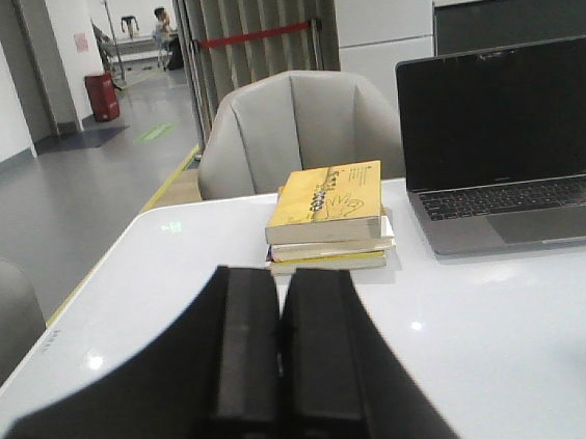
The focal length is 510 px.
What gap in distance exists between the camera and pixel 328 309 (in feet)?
0.323

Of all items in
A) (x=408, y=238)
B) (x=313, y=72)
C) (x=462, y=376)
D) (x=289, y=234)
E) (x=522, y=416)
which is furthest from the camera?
(x=313, y=72)

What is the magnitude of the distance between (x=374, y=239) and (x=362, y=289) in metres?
0.068

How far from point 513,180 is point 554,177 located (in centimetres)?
5.7

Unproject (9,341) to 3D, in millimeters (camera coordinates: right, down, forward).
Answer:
(-407, 175, 743)

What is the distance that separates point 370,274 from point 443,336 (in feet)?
0.470

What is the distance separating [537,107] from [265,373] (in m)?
0.819

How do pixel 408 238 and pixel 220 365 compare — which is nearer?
pixel 220 365

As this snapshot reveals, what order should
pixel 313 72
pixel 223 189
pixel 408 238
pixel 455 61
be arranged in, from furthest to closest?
pixel 313 72
pixel 223 189
pixel 455 61
pixel 408 238

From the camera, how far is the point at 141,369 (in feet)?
0.256

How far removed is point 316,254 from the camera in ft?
2.128

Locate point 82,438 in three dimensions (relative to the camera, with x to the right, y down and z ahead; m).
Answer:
(-0.025, 0.026, 0.062)

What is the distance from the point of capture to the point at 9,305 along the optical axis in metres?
0.748

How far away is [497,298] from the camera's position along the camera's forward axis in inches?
21.71

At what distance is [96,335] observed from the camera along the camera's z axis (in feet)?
1.934

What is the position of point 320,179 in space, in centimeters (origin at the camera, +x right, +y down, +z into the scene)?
(4.2, -6.2, 77.9)

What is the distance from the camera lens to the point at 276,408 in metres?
0.076

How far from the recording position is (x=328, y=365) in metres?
0.083

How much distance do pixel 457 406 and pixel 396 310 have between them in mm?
141

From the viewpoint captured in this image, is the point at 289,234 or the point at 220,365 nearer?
the point at 220,365

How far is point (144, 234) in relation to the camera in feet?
2.781

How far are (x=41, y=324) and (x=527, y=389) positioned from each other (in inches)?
26.76

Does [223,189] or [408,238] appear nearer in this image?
[408,238]
